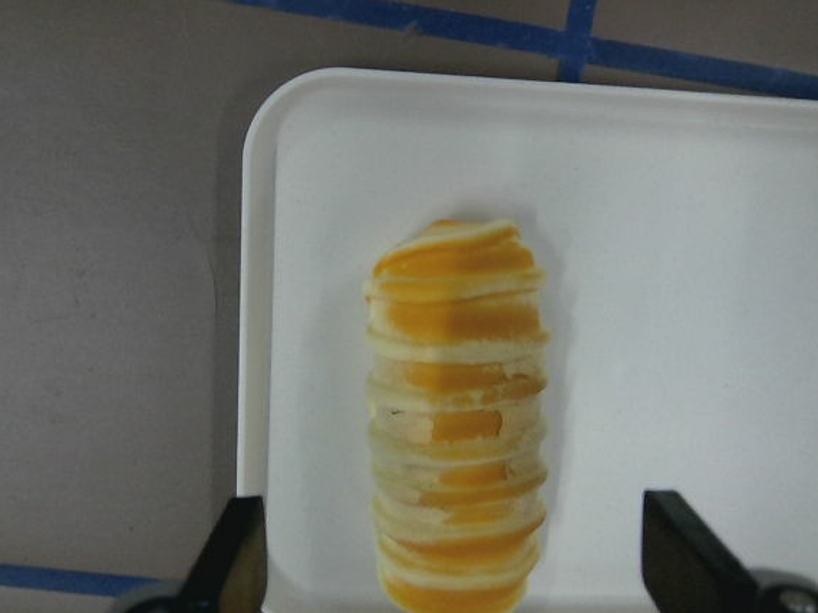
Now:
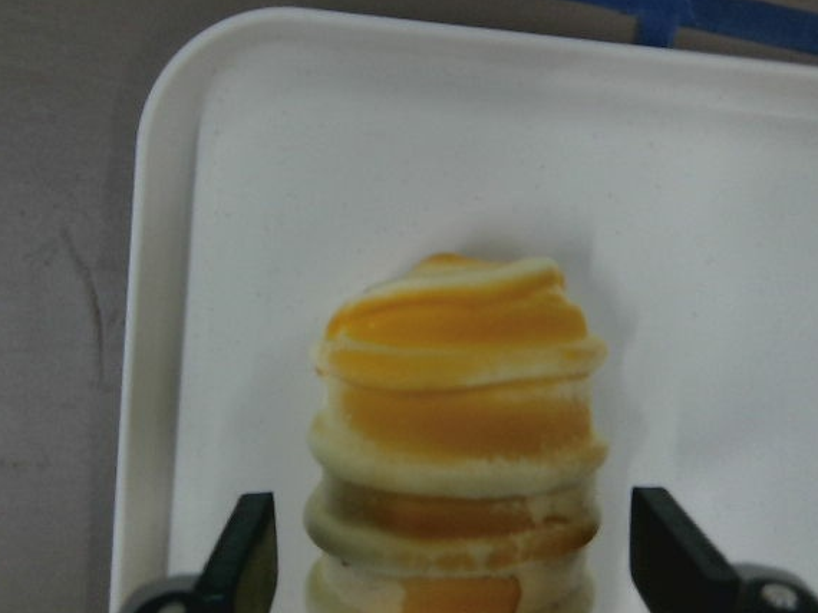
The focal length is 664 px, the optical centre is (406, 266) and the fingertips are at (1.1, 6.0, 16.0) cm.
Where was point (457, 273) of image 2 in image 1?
[454, 232]
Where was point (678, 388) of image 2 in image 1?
[594, 297]
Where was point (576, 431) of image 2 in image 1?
[530, 323]
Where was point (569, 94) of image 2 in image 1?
[517, 113]
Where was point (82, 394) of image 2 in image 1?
[205, 324]
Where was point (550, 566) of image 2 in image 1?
[518, 404]
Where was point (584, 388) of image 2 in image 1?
[534, 297]
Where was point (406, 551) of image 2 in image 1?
[433, 397]
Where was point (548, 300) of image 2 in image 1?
[510, 245]
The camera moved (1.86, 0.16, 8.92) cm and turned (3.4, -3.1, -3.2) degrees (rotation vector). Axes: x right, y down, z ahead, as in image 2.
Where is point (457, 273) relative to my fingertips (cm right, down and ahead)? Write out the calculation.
In image 1: (454, 232)
Lens distortion: small
Without the rotation = (454, 232) rotated by (-3.4, 3.1, 3.2) degrees = (491, 275)
Parallax in x = 491 - 457 = 34 px
Pixels from centre = 491 - 406 = 85 px
Depth = (focal length * move right - pixels from centre * move ahead) / parallax = (664 * 1.86 - 85 * 8.92) / 34 = (1235.04 - 758.2) / 34 = 476.84 / 34 = 14.0 cm
Right of the camera = (x - centre x) * depth / focal length = (457 - 406) * 14.0 / 664 = 1.1 cm
Down from the camera = (y - centre y) * depth / focal length = (273 - 266) * 14.0 / 664 = 0.1 cm
Offset = (right, down, depth) - fingertips = (1.1, 0.1, 14.0) - (1.1, 6.0, 16.0) = (0.0, -5.9, -2.0) cm
Between the fingers? no
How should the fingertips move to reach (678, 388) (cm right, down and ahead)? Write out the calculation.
In image 1: (594, 297)
Lens distortion: small
Without the rotation = (594, 297) rotated by (-3.4, 3.1, 3.2) degrees = (631, 349)
Parallax in x = 631 - 678 = -47 px
Pixels from centre = 631 - 406 = 225 px
Depth = (focal length * move right - pixels from centre * move ahead) / parallax = (664 * 1.86 - 225 * 8.92) / (-47) = (1235.04 - 2007) / (-47) = -771.96 / (-47) = 16.4 cm
Right of the camera = (x - centre x) * depth / focal length = (678 - 406) * 16.4 / 664 = 6.7 cm
Down from the camera = (y - centre y) * depth / focal length = (388 - 266) * 16.4 / 664 = 3.0 cm
Offset = (right, down, depth) - fingertips = (6.7, 3.0, 16.4) - (1.1, 6.0, 16.0) = (5.6, -3.0, 0.4) cm
Between the fingers? no
